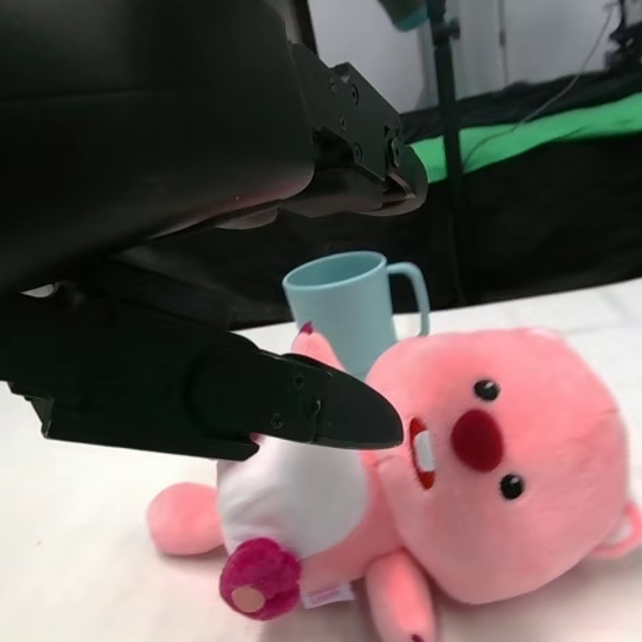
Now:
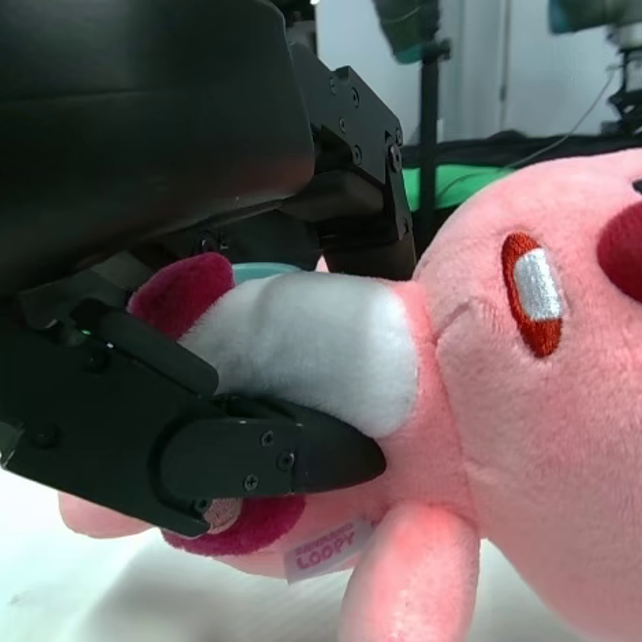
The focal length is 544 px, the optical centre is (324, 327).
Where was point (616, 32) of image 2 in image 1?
out of view
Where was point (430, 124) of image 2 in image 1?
[449, 96]
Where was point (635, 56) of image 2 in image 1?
out of view
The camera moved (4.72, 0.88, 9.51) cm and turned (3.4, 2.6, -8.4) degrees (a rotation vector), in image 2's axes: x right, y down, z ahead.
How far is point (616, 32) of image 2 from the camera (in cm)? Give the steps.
Match in image 1: out of view, so can't triangulate
Estimated depth ≈ 100.5 cm
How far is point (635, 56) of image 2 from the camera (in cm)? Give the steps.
Match in image 1: out of view, so can't triangulate
Estimated depth ≈ 99.2 cm
